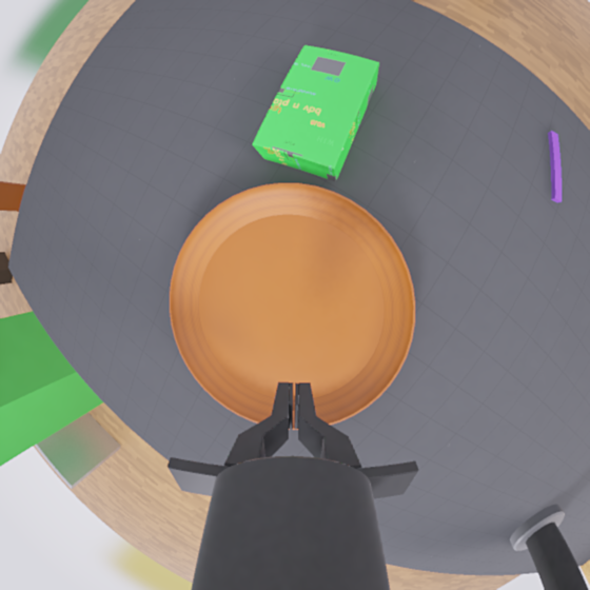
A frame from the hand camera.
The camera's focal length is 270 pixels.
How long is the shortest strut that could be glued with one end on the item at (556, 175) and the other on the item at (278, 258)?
15.2 centimetres

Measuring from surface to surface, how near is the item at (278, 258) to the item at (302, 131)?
1.1 centimetres

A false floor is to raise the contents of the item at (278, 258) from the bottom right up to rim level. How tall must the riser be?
1.4 centimetres

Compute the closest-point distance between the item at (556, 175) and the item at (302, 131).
16.0 centimetres

